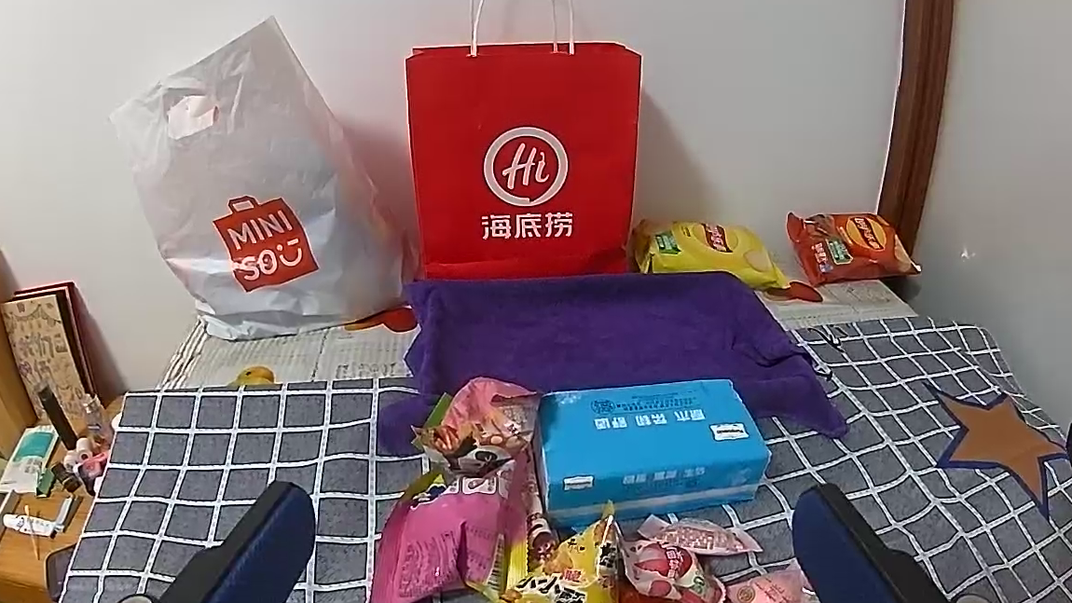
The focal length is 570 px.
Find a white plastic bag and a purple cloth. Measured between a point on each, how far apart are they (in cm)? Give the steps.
White plastic bag: pixel (261, 209), depth ≈ 48.7 cm
Purple cloth: pixel (597, 330), depth ≈ 58.1 cm
Offset across the image ≈ 34.3 cm
Depth offset = 58.1 - 48.7 = 9.4 cm
Total distance = √(offset across the image² + depth offset²) = √(34.3² + 9.4²) = 35.6 cm
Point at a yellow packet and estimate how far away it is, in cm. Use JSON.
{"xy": [566, 599], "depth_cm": 29.1}
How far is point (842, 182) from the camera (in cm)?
76.7
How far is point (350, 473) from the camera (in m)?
0.406
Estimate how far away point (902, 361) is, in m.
0.540
